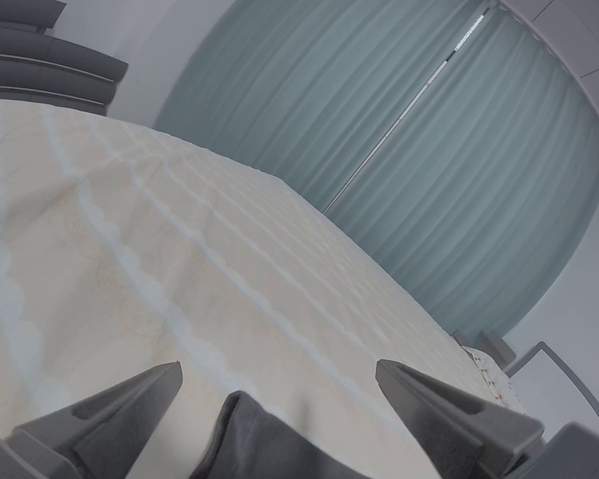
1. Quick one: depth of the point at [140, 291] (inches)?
I'd estimate 4.2 in.
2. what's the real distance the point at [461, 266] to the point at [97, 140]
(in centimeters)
approx 168.8 cm
